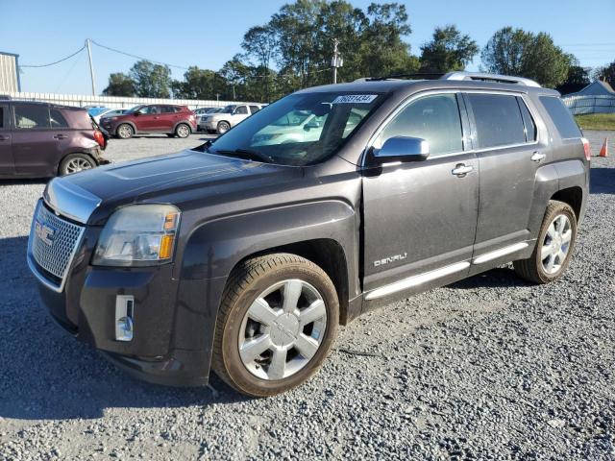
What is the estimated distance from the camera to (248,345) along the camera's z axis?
104 inches

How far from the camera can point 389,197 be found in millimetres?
3074

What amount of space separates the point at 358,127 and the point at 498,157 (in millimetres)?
1305

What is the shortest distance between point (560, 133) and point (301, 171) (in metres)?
2.92

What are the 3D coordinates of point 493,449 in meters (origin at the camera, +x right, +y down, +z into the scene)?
(0.90, 1.06, 2.34)

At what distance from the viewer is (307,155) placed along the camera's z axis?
10.3 feet

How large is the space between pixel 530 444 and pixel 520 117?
9.23 feet

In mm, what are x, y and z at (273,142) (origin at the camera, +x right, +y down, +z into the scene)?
(-248, -640, 3512)

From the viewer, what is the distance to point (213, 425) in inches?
99.1

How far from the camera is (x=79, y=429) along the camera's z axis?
2459 millimetres

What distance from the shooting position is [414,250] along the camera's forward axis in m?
3.29

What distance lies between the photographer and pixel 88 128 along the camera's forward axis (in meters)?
9.93

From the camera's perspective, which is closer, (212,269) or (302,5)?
(212,269)

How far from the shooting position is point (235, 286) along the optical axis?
251 cm

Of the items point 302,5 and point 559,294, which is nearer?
point 559,294

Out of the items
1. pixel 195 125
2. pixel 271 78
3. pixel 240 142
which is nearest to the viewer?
pixel 240 142

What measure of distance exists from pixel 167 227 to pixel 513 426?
2048mm

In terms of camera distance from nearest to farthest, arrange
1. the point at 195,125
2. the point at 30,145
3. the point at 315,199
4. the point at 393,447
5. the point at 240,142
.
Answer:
the point at 393,447, the point at 315,199, the point at 240,142, the point at 30,145, the point at 195,125

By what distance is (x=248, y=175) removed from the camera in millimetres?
2834

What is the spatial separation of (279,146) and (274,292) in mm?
1138

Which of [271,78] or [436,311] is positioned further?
[271,78]

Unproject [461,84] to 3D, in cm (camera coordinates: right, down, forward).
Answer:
(120, -113, 375)

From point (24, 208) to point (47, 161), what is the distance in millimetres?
2499
